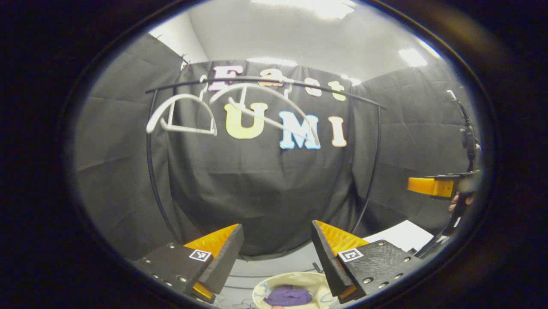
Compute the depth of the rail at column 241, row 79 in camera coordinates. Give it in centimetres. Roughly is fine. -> 30 cm.
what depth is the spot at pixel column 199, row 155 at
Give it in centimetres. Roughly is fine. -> 91 cm.
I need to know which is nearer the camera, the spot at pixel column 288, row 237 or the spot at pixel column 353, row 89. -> The spot at pixel column 288, row 237.
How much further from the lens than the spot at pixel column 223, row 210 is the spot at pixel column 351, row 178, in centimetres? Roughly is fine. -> 26 cm.
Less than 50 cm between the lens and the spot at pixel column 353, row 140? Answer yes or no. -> No.
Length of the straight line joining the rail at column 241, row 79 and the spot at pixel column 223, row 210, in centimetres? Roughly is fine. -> 97 cm.
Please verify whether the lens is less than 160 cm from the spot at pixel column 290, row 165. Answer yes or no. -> Yes.
